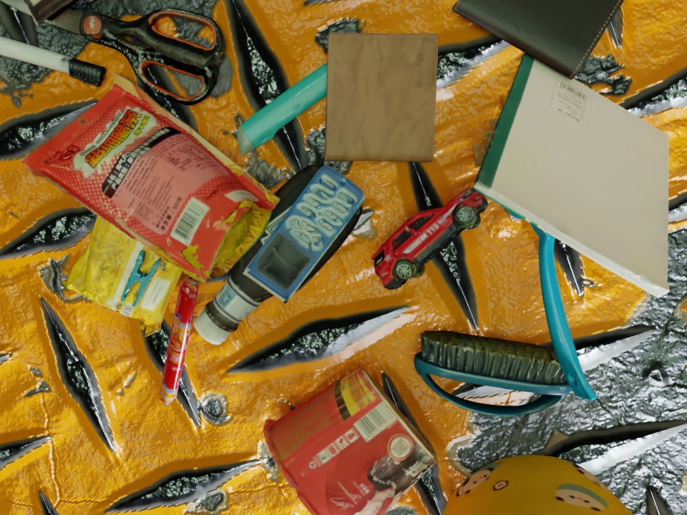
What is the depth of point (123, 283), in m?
0.619
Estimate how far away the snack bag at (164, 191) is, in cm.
58.8
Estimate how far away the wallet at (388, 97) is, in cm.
59.4
